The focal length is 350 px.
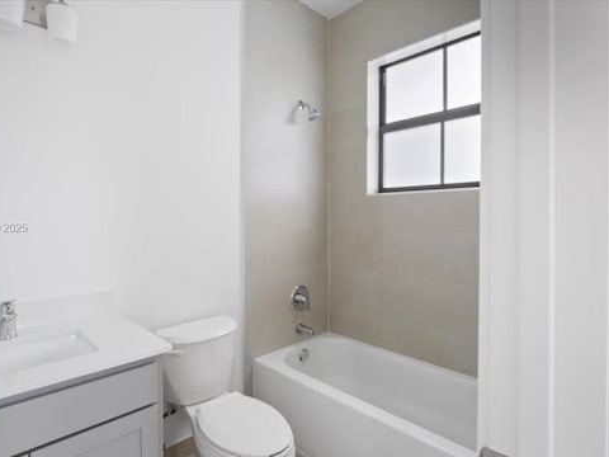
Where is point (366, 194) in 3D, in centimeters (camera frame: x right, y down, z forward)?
(40, -23, 240)

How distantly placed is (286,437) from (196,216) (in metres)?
1.10

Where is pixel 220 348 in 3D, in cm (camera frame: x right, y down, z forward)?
(-40, 57, 162)

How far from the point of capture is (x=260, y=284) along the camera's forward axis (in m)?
2.13

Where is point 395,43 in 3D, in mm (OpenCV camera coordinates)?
(554, -1152, 2249)

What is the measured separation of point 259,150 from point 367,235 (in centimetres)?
91

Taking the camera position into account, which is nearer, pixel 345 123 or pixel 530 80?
pixel 530 80

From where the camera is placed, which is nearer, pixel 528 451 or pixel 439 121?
pixel 528 451

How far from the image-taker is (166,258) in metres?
1.69

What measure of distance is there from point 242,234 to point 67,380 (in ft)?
3.95

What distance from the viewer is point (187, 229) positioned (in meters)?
1.77

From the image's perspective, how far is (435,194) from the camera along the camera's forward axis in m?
2.11

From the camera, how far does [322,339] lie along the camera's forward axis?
8.13ft

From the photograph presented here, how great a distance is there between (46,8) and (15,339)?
1.25 metres

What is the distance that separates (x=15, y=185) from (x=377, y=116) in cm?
211

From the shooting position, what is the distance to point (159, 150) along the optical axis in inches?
64.8

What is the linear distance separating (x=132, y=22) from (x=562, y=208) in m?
1.78

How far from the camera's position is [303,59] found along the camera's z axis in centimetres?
240

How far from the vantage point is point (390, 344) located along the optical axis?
2330 millimetres

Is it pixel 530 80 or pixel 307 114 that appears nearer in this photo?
pixel 530 80

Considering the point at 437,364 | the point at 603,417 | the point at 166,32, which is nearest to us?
the point at 603,417

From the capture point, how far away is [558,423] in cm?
72

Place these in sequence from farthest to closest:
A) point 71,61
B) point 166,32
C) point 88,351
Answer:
point 166,32
point 71,61
point 88,351
